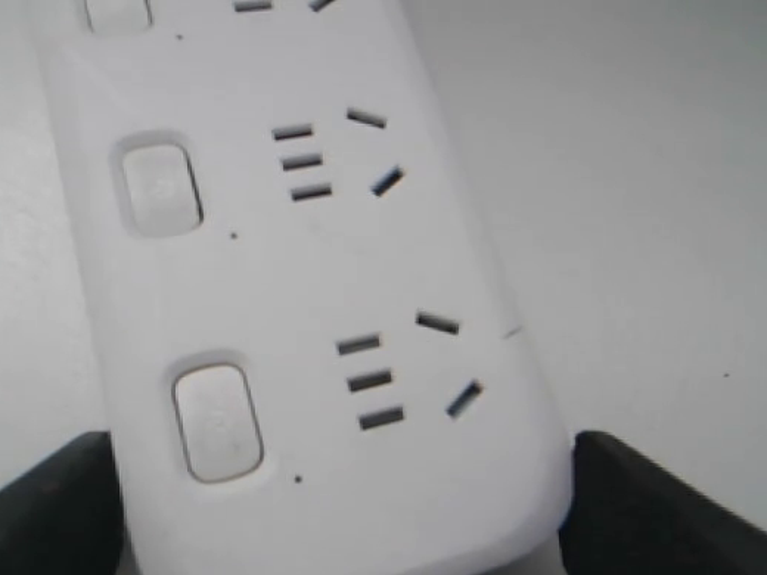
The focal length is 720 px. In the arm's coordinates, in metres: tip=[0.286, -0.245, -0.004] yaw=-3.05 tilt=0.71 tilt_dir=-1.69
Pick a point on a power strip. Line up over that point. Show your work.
Power strip: at (341, 443)
Where the gripper would land: (351, 514)
Offset right in the picture ≈ -0.006 m
Offset up in the picture ≈ 0.008 m
Picture right, in the arm's axes = (cos(yaw), sin(yaw)) = (cos(-3.05), sin(-3.05)) = (-0.996, -0.091)
Picture up, in the arm's axes = (-sin(yaw), cos(yaw)) = (0.091, -0.996)
Move = offset right * picture right + offset up * picture up = -0.006 * (-0.996, -0.091) + 0.008 * (0.091, -0.996) = (0.007, -0.007) m
Goal = tip + move = (0.286, -0.245) + (0.007, -0.007) = (0.293, -0.252) m
Length of the move = sqrt(0.007^2 + (-0.007)^2) = 0.010 m
Lined up to begin with (within 0.02 m)? 0.010 < 0.02, so yes
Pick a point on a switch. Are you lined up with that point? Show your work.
Switch: at (214, 404)
Where the gripper would land: (351, 514)
Offset right in the picture ≈ -0.023 m
Offset up in the picture ≈ 0.012 m
Picture right, in the arm's axes = (cos(yaw), sin(yaw)) = (cos(-3.05), sin(-3.05)) = (-0.996, -0.091)
Picture up, in the arm's axes = (-sin(yaw), cos(yaw)) = (0.091, -0.996)
Move = offset right * picture right + offset up * picture up = -0.023 * (-0.996, -0.091) + 0.012 * (0.091, -0.996) = (0.024, -0.010) m
Goal = tip + move = (0.286, -0.245) + (0.024, -0.010) = (0.310, -0.255) m
Length of the move = sqrt(0.024^2 + (-0.010)^2) = 0.026 m
Lined up (within 0.02 m)? 0.026 >= 0.02, so no
